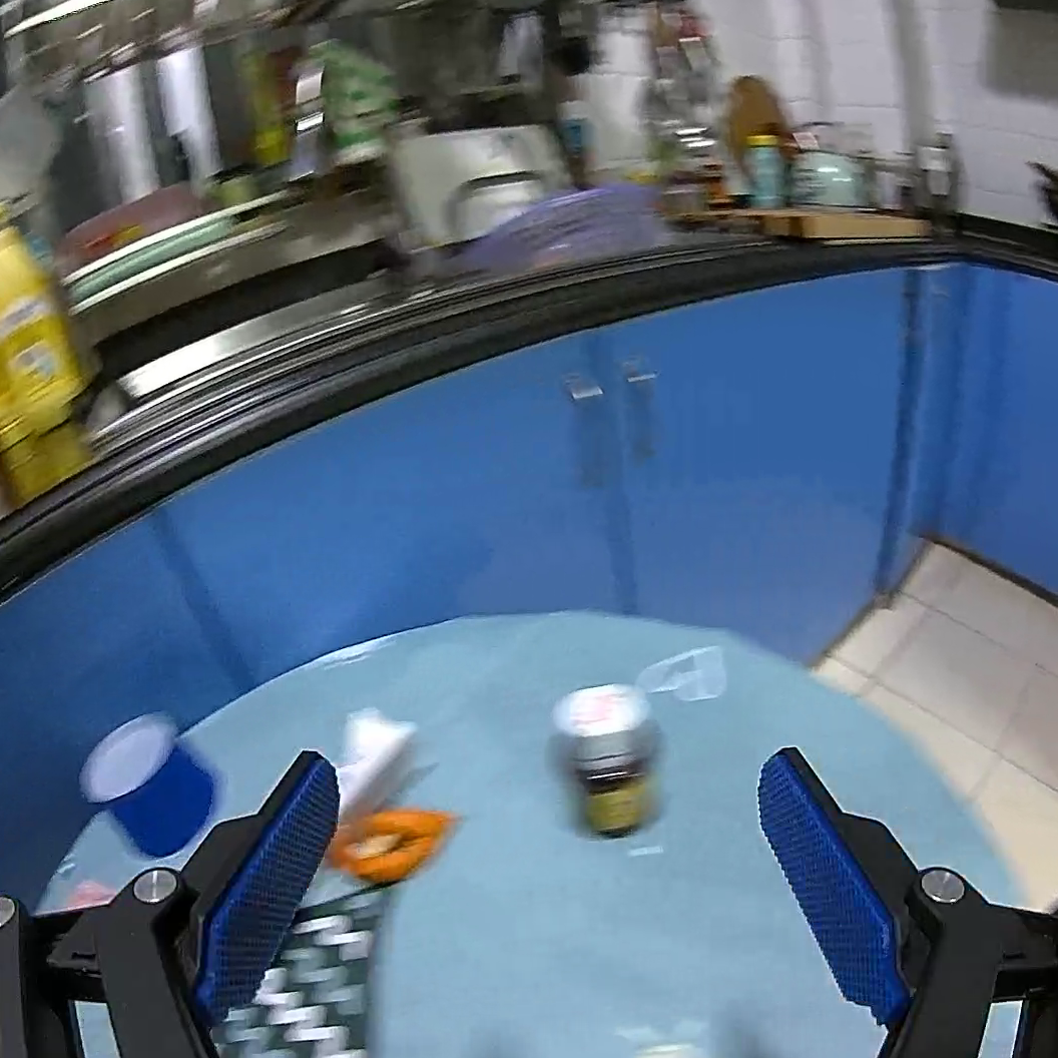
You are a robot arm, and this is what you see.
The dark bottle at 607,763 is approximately 4.1 centimetres in width.
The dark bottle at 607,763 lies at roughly 25.9 centimetres from the camera.
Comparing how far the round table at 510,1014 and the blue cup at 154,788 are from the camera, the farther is the blue cup.
